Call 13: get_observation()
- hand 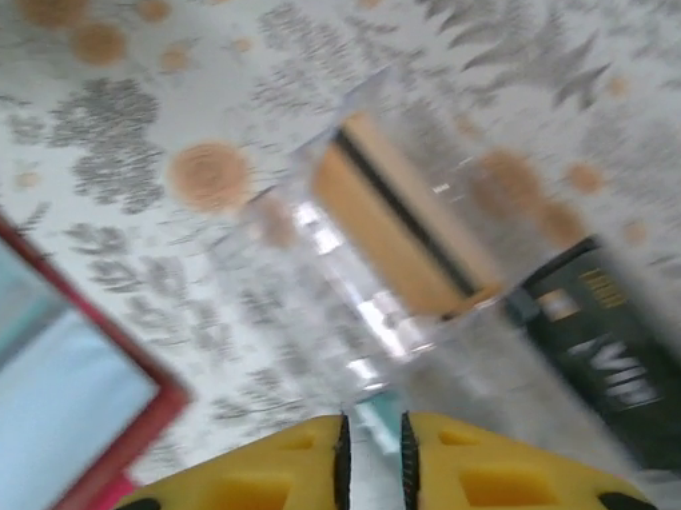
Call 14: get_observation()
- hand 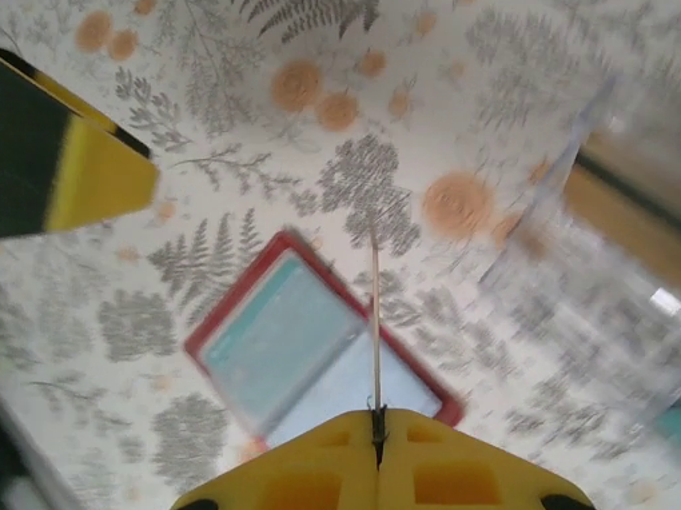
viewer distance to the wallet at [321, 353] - 12.3 inches
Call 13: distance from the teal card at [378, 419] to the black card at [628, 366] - 4.1 inches
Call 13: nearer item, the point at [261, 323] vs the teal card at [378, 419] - The teal card at [378, 419]
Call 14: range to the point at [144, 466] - 14.0 inches
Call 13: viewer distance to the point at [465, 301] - 8.1 inches
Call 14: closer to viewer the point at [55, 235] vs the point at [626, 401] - The point at [626, 401]
